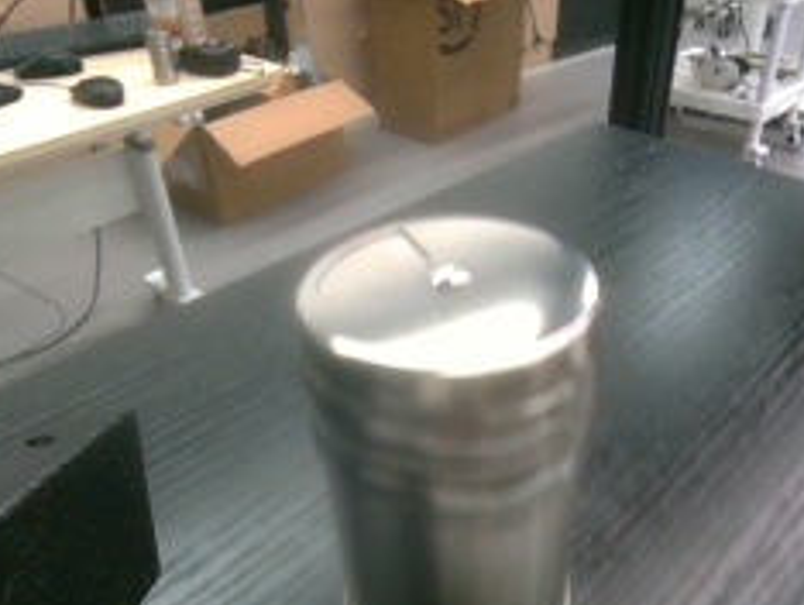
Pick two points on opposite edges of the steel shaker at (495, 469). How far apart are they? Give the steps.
Actual size ~ 3.4 cm
Endpoints: (334, 495), (582, 456)
Size in pixels = sqrt((582 - 334)**2 + (495 - 456)**2) = 251 px
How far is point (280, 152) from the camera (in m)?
2.254
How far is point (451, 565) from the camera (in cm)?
10.2
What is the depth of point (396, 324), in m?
0.090
